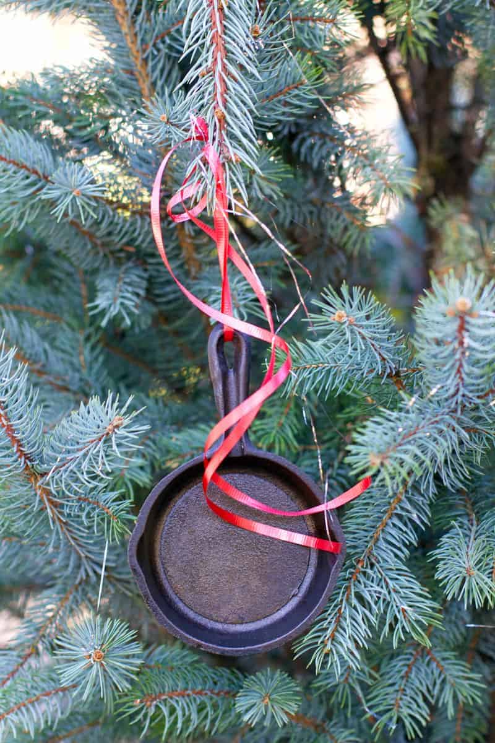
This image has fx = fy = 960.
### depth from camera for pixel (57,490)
around 0.444 metres

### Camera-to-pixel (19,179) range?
around 0.470 metres

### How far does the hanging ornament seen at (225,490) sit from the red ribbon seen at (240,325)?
around 0.073 metres

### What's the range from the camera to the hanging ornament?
around 0.426 metres

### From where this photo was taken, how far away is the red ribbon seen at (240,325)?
around 0.419 metres

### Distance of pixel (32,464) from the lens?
around 0.426 metres

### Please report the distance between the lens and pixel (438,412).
around 0.389 metres

